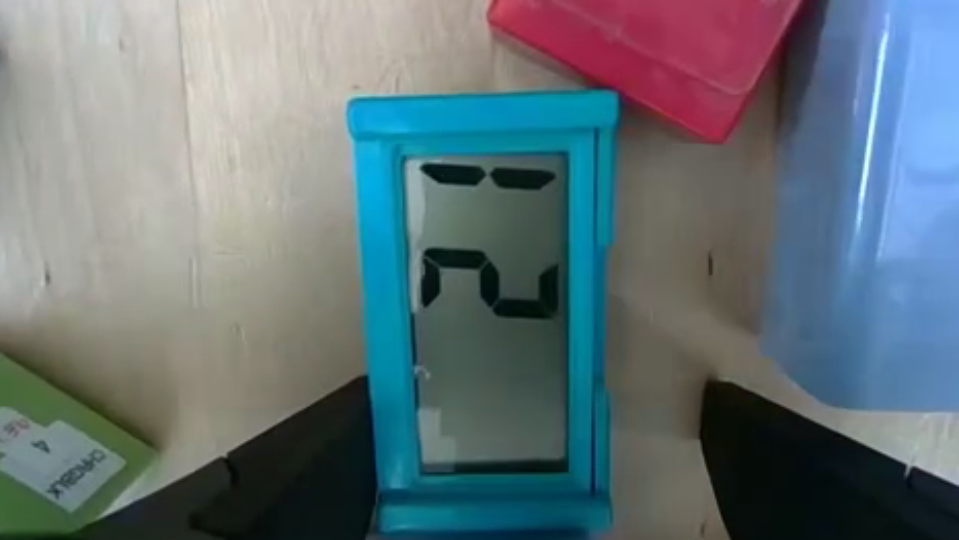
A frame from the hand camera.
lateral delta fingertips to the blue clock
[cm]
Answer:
1 cm to the left, approximately.
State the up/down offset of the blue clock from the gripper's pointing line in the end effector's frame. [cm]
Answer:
Should be 2 cm up.
